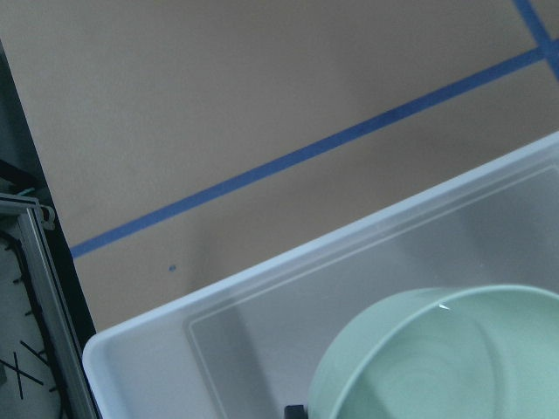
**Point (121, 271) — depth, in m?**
0.323 meters, roughly.

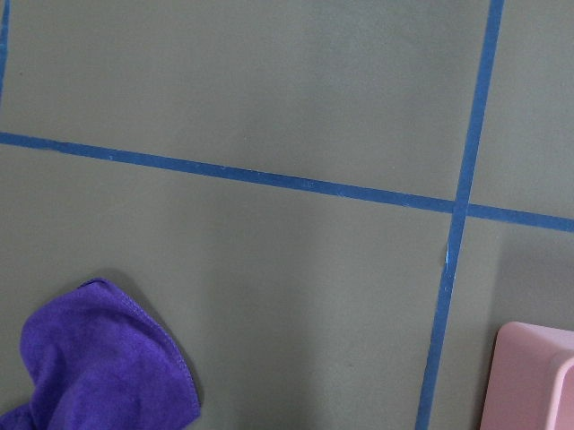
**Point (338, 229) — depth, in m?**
0.332 meters, roughly.

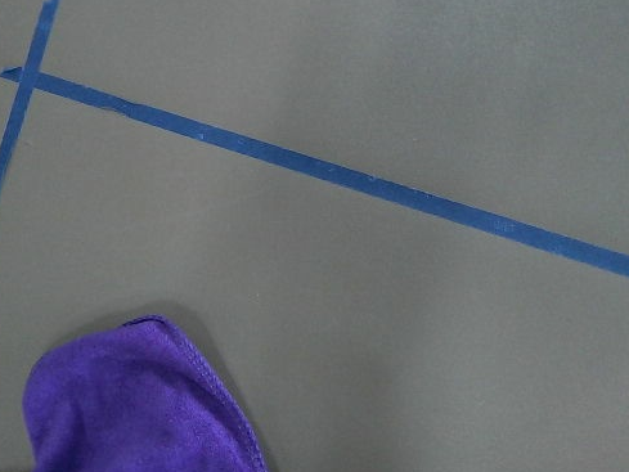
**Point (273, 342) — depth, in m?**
0.324 meters, roughly.

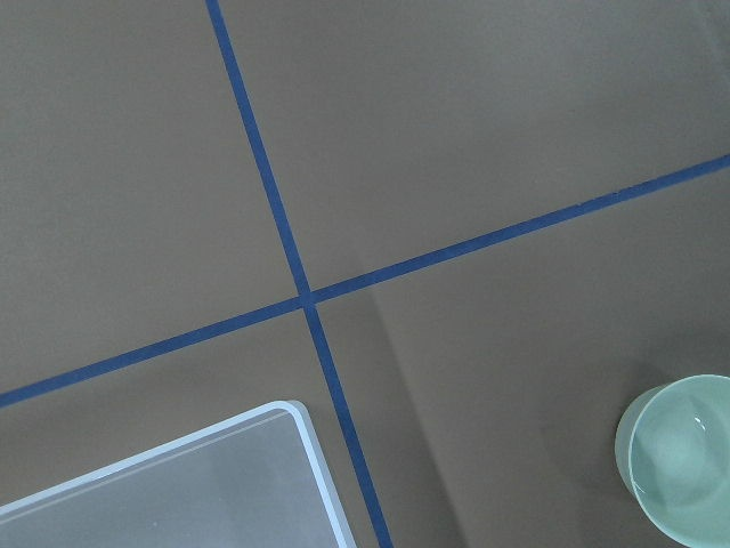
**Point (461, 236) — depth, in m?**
0.426 meters, roughly.

